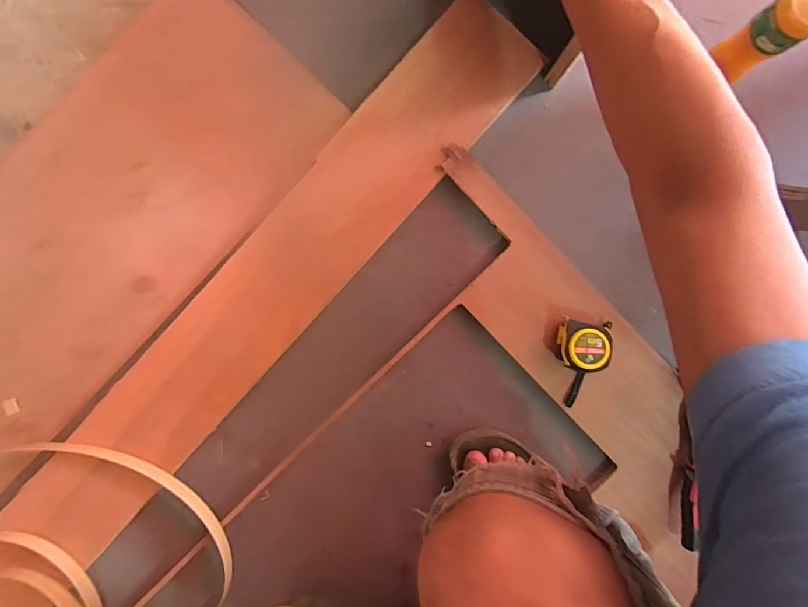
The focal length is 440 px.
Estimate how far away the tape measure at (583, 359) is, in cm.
55.9
